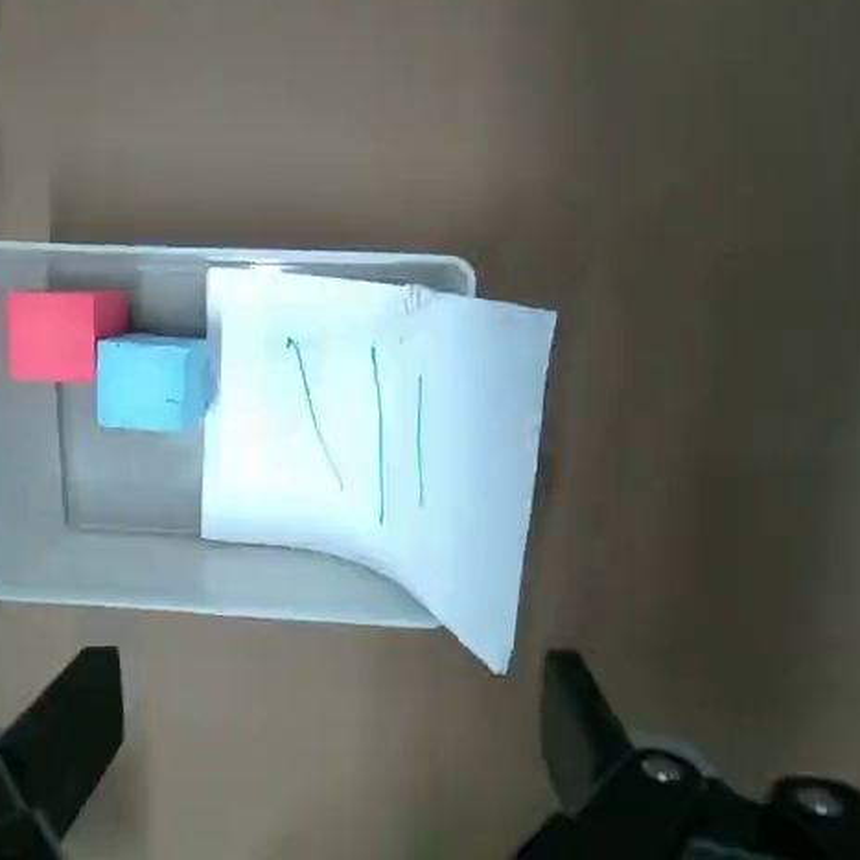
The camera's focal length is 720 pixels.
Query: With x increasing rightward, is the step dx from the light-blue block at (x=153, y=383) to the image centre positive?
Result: Yes.
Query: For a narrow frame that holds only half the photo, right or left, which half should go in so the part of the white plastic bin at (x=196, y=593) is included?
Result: Left.
